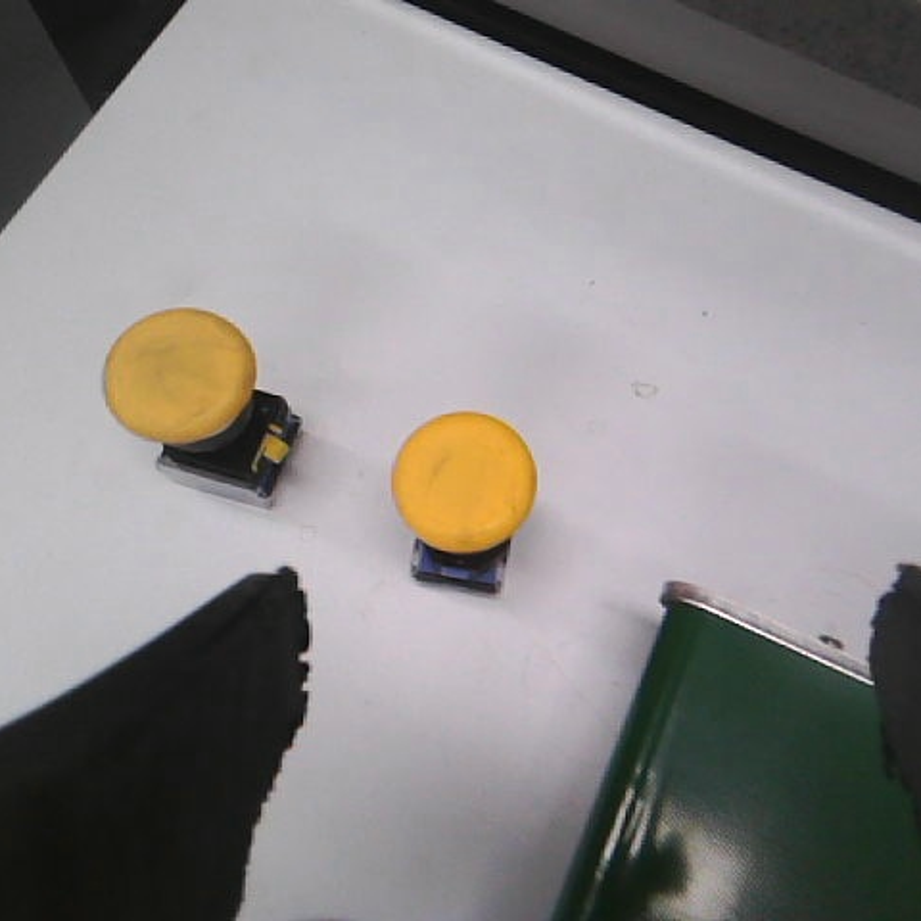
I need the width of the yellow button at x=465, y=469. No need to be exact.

Approx. 0.04m

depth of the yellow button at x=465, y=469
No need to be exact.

Approx. 0.25m

